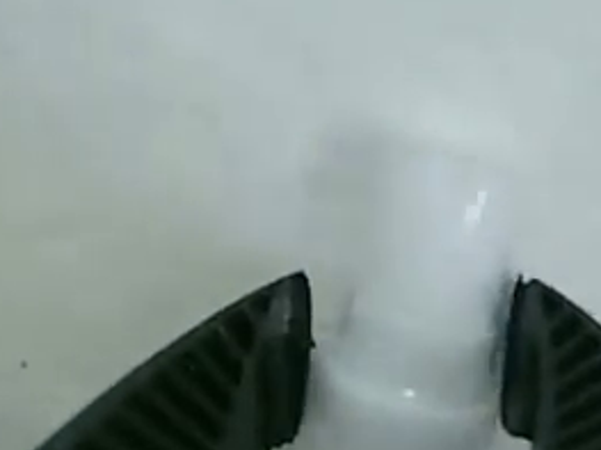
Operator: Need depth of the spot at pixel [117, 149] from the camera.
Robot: I'd say 13.4 centimeters.
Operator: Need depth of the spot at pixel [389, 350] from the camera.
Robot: I'd say 13.1 centimeters.
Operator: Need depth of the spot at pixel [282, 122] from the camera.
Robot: I'd say 13.3 centimeters.
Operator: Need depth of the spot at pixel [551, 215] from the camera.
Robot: I'd say 13.1 centimeters.
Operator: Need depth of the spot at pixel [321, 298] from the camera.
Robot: I'd say 13.8 centimeters.
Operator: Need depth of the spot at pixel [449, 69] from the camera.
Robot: I'd say 12.9 centimeters.
